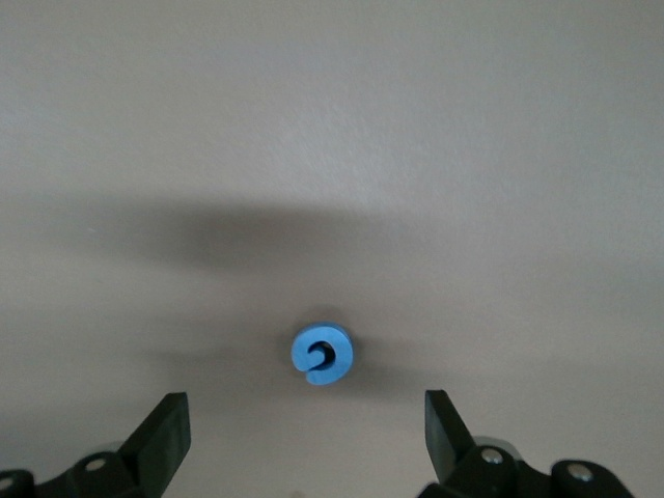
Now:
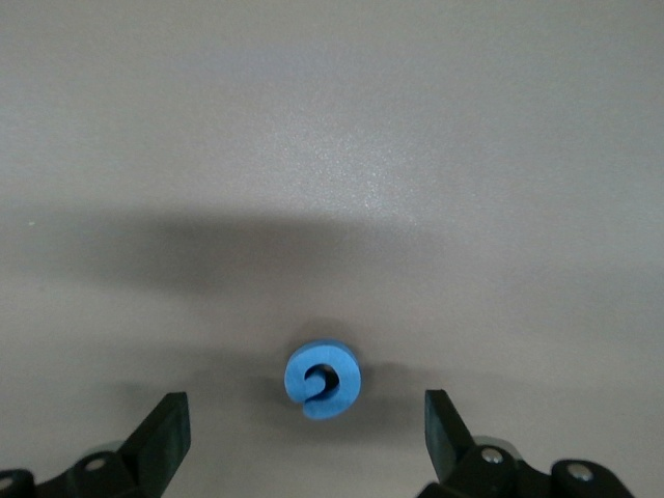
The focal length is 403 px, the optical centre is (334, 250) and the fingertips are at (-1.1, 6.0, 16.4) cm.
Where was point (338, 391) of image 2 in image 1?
[335, 363]
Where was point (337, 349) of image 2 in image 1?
[334, 329]
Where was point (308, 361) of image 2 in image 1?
[310, 339]
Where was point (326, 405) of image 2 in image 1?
[325, 373]
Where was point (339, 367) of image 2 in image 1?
[335, 344]
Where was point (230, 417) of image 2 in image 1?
[248, 380]
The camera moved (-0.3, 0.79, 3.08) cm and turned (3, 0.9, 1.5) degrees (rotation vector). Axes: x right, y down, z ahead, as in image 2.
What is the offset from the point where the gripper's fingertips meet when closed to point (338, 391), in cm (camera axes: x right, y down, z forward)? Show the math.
In image 1: (335, 363)
Lens distortion: small
Corrected for the turn = (335, 363) rotated by (-3, -0.9, -1.5) degrees = (332, 386)
Disparity in x = 332 - 338 = -6 px, too small to triangulate
Depth: about 16.5 cm
Right of the camera = (x - centre x) * depth / focal length = (338 - 334) * 16.5 / 403 = 0.2 cm
Down from the camera = (y - centre y) * depth / focal length = (391 - 250) * 16.5 / 403 = 5.8 cm
Offset = (right, down, depth) - fingertips = (0.2, 5.8, 16.5) - (-1.1, 6.0, 16.4) = (1.3, -0.2, 0.1) cm
Between the fingers? yes
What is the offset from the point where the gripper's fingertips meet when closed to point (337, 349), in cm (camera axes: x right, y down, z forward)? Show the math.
In image 1: (334, 329)
Lens distortion: small
Corrected for the turn = (334, 329) rotated by (-3, -0.9, -1.5) degrees = (330, 351)
Disparity in x = 330 - 337 = -7 px, too small to triangulate
Depth: about 16.4 cm
Right of the camera = (x - centre x) * depth / focal length = (337 - 334) * 16.4 / 403 = 0.1 cm
Down from the camera = (y - centre y) * depth / focal length = (349 - 250) * 16.4 / 403 = 4.0 cm
Offset = (right, down, depth) - fingertips = (0.1, 4.0, 16.4) - (-1.1, 6.0, 16.4) = (1.2, -2.0, 0.0) cm
Between the fingers? no
